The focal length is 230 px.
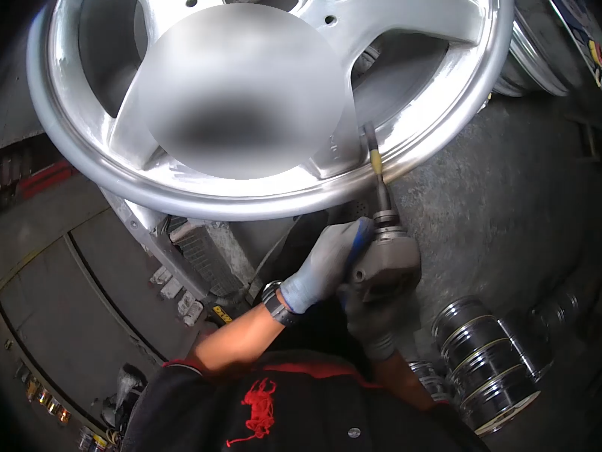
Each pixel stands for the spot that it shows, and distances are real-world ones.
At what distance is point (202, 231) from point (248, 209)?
108.2 centimetres

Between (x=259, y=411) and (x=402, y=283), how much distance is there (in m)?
0.220

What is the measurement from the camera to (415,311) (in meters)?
1.268

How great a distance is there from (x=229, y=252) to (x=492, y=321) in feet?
5.762

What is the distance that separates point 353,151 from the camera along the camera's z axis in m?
0.255

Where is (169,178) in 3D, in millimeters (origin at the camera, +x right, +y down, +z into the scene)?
(-160, -57, 243)

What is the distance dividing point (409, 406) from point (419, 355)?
5.096 ft

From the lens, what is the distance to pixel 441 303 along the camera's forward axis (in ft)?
4.112

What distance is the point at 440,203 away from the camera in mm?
1043

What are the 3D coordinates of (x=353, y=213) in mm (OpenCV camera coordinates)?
(251, -60, 1095)

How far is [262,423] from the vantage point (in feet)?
0.521

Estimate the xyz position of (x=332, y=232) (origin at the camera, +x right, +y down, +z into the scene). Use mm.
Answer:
(38, 8, 276)

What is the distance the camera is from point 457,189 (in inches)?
39.39

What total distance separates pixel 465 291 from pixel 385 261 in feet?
4.765

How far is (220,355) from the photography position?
266 mm

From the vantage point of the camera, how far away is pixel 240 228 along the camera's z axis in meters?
1.205

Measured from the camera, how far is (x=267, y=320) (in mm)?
281
